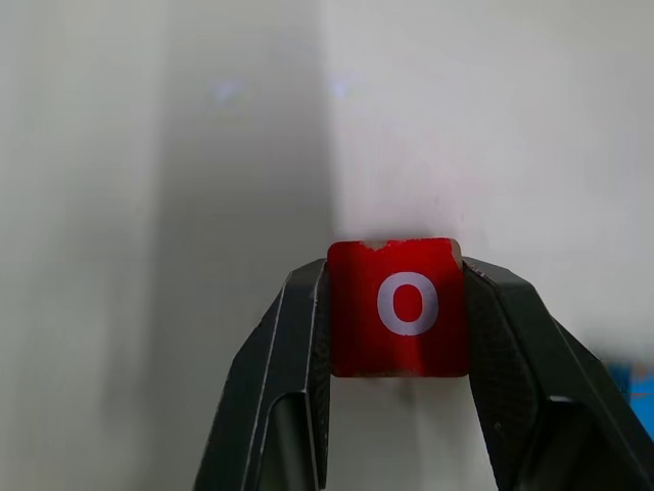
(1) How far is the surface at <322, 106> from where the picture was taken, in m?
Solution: 0.13 m
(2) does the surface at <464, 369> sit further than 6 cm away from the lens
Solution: yes
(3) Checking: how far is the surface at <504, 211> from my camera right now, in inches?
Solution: 4 in
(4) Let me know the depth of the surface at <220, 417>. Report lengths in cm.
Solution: 6 cm
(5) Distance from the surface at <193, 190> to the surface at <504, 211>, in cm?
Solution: 9 cm
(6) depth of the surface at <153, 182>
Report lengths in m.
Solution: 0.13 m
